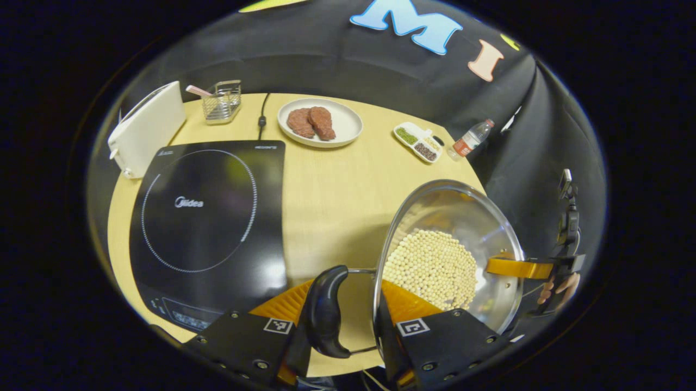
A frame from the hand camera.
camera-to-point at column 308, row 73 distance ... 41.0 centimeters
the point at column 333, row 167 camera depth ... 34.7 centimeters
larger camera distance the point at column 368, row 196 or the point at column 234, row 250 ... the point at column 368, row 196
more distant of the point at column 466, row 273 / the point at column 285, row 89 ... the point at column 285, row 89
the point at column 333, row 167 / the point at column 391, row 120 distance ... 35.0 centimeters
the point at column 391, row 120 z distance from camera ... 53.0 centimeters
